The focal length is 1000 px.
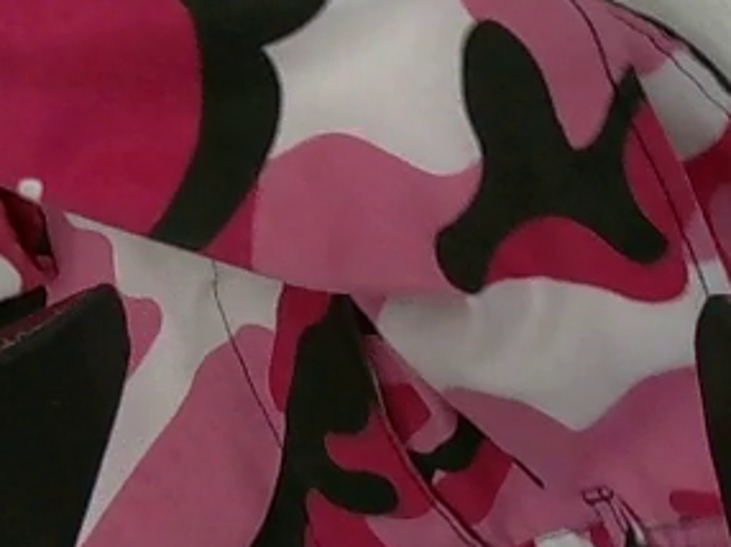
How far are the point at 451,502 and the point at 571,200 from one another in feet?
0.393

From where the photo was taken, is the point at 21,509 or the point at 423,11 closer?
the point at 21,509

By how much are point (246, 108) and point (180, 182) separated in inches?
0.99

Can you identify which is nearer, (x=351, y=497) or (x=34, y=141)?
(x=34, y=141)

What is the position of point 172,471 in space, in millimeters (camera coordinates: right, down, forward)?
(-62, 64, 337)

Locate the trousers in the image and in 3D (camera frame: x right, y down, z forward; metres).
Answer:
(348,90), at (-0.004, -0.045, 0.244)

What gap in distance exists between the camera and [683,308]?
0.780 feet

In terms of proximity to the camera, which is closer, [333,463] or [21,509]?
[21,509]

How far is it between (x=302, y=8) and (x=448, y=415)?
131 millimetres

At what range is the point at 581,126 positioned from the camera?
235mm

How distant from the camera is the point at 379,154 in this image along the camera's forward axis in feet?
0.806

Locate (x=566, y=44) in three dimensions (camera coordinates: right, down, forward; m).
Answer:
(0.048, -0.055, 0.235)

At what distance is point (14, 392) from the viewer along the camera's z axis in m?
0.118

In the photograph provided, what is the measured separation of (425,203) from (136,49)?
3.16 inches

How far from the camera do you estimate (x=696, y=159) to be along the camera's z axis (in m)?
0.245

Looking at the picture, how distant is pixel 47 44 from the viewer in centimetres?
25.1

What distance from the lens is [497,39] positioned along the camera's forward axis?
0.236m

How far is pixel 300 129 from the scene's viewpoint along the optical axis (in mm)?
248
